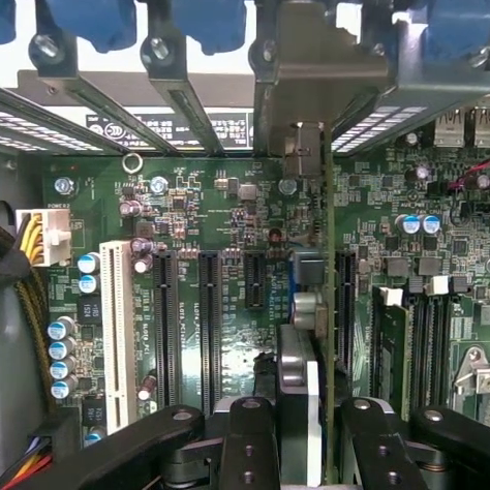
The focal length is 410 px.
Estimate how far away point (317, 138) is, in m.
0.133
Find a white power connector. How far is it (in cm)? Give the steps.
Position in the image: (55, 220)
Edges: (43, 209), (43, 266)
Size in the image = 266 − 209 = 57 px
Real size ≈ 2.3 cm
Distance = focal length × real size ÷ size in the image = 410 × 2.3 ÷ 57 = 16.5 cm
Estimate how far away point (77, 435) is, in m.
0.184
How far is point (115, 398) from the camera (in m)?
0.178
